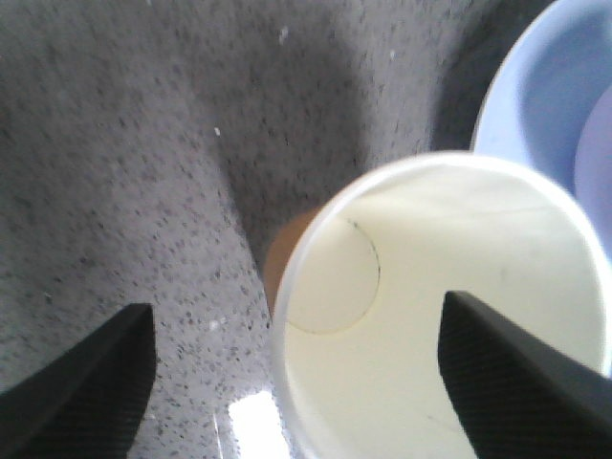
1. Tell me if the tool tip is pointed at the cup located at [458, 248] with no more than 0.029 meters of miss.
No
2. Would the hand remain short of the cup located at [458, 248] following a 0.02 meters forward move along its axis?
Yes
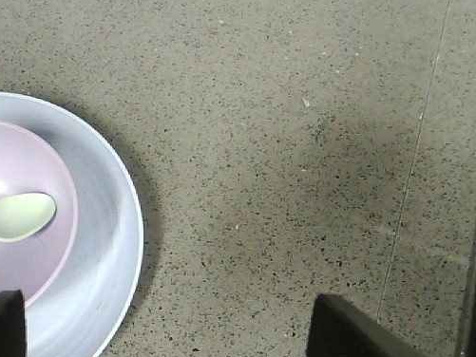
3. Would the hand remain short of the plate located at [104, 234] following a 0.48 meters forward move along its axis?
No
